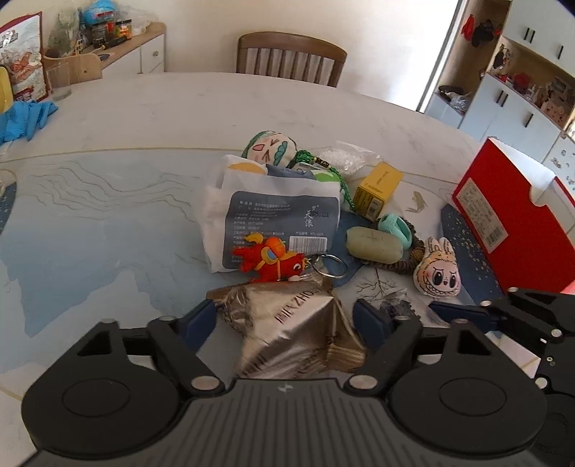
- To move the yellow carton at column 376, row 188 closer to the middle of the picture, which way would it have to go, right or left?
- Left
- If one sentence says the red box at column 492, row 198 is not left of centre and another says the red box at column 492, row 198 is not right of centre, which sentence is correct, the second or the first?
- The first
